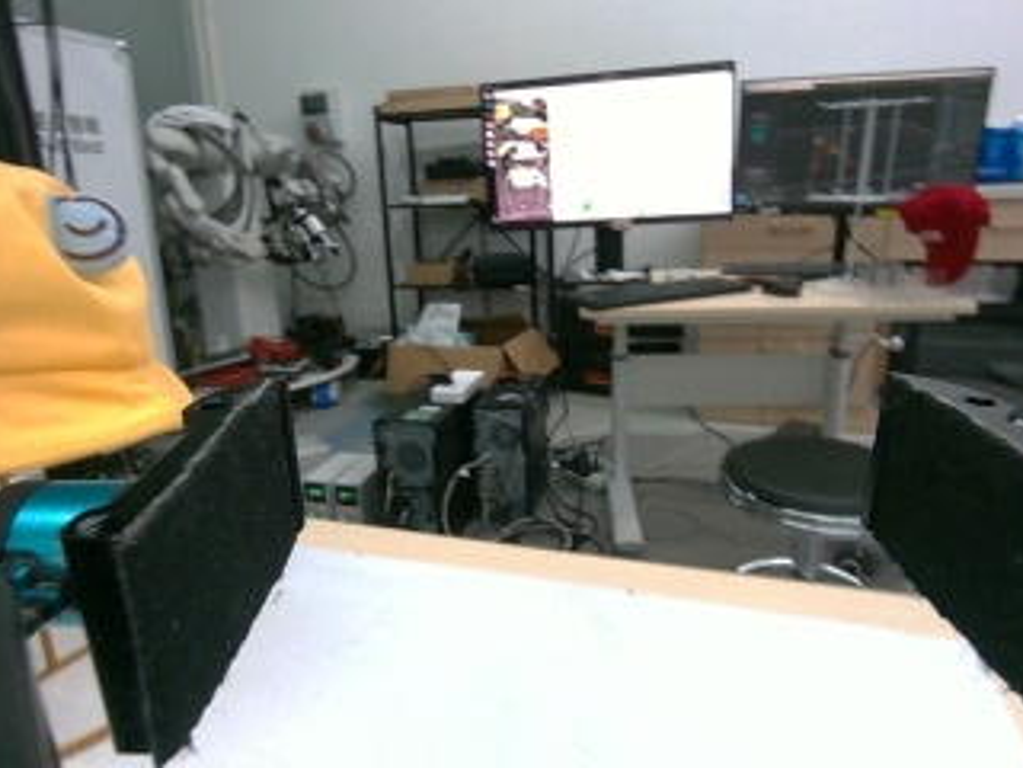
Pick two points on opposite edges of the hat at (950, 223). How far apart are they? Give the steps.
Actual size ≈ 16.8 cm
Edge pixels: (935, 187), (967, 264)
Size in the image = √((967 - 935)² + (264 - 187)²) = 83 px
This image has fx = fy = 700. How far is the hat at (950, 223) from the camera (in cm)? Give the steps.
Depth = focal length · actual size / size in the image = 700 · 16.8 / 83 = 141.7 cm
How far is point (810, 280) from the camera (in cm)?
169.2
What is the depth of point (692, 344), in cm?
262.6
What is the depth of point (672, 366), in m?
1.92
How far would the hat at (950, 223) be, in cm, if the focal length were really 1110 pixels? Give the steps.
Depth = focal length · actual size / size in the image = 1110 · 16.8 / 83 = 224.7 cm
